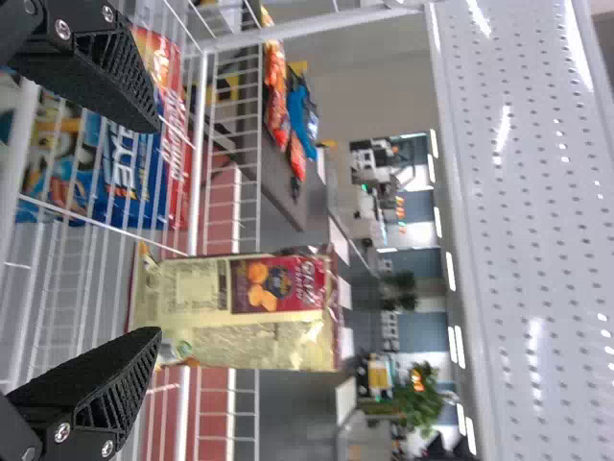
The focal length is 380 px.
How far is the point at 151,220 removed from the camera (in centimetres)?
49.7

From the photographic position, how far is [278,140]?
1456mm

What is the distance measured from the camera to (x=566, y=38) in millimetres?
464

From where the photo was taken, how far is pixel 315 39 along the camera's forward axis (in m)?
1.943

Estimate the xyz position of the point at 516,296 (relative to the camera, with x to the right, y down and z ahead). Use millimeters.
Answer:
(220, 73, 403)

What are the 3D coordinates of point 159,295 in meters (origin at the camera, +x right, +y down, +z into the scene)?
(-0.154, 0.068, 0.382)

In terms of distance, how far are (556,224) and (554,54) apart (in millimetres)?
218

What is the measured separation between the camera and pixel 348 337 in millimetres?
6360

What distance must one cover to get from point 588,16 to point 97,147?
629 millimetres

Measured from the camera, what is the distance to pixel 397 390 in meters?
6.713

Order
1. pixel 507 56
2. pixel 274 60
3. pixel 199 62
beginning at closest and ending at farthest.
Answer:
pixel 507 56 → pixel 199 62 → pixel 274 60

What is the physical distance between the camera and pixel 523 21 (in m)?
0.481

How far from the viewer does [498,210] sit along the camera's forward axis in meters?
0.430

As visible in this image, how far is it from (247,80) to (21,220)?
39.04 inches

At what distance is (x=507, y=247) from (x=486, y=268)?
3.3 cm

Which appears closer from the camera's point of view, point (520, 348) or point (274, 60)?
point (520, 348)

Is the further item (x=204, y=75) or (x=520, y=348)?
(x=204, y=75)

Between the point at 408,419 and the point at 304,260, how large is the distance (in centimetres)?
707.2

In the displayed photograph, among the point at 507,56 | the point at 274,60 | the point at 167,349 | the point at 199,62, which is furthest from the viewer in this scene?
the point at 274,60

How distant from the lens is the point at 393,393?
263.18 inches

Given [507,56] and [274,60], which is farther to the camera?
[274,60]

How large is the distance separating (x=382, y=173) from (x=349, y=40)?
5549mm

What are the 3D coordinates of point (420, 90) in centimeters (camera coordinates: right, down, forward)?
(60.7, -76.5, 209.0)
